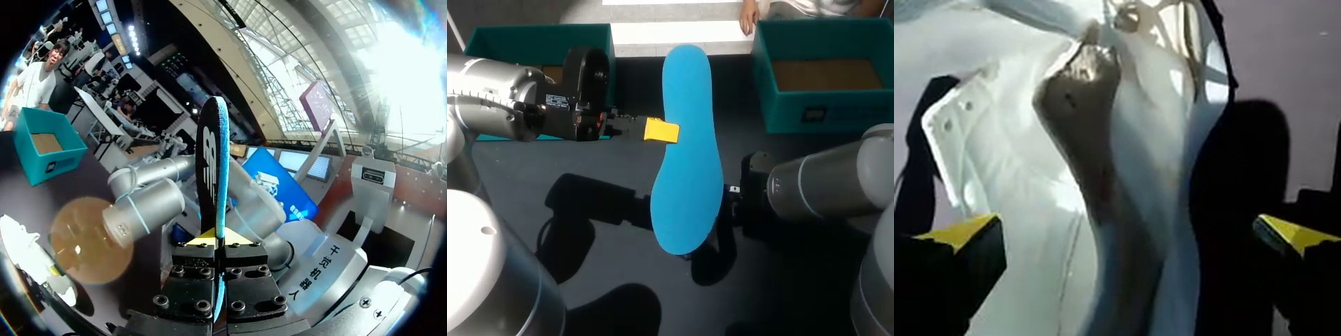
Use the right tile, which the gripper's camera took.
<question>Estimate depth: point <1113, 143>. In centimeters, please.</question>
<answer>11.8 cm</answer>
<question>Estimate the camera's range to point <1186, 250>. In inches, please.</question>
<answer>6.7 in</answer>
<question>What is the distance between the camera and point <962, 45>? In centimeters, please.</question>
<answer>12.4 cm</answer>
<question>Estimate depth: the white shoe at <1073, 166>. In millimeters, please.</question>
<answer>105 mm</answer>
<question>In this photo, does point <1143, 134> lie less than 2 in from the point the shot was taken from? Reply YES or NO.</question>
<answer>NO</answer>
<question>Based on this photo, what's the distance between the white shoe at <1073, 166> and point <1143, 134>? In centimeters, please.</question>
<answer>3.8 cm</answer>
